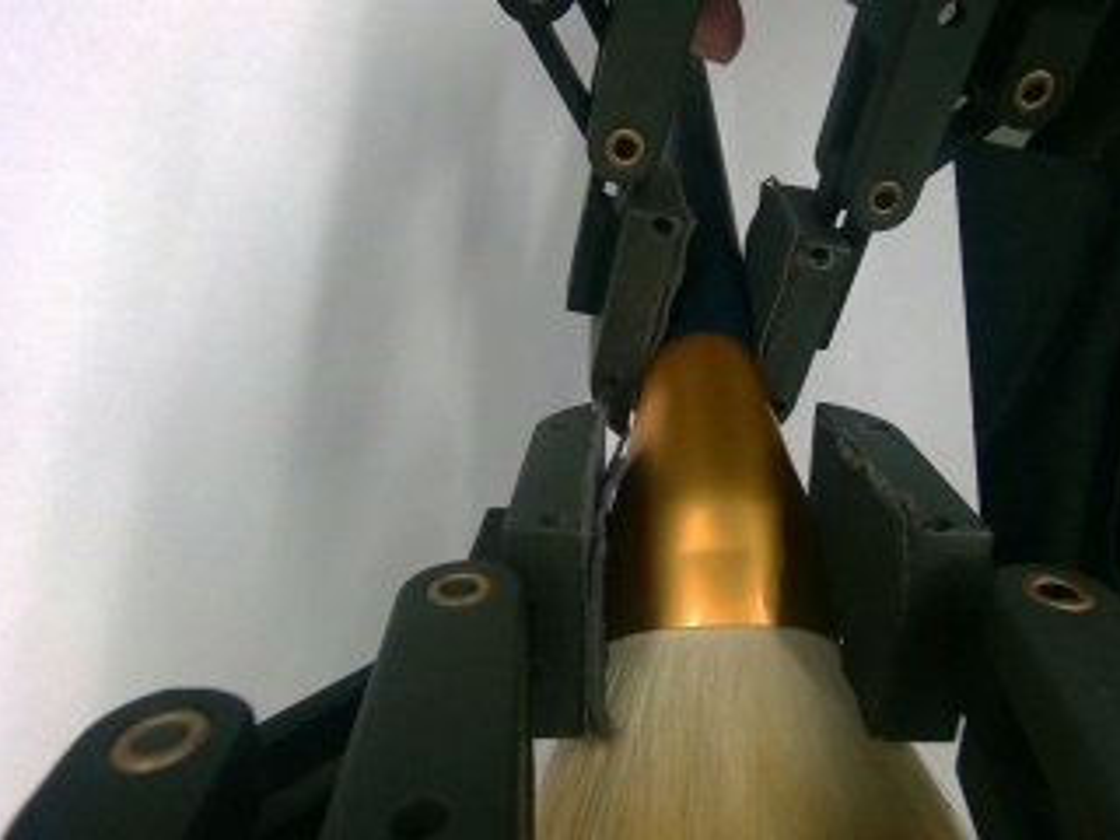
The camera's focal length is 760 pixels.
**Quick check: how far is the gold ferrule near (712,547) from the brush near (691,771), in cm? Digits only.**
2.4

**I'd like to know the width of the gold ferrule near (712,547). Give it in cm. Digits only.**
2.1

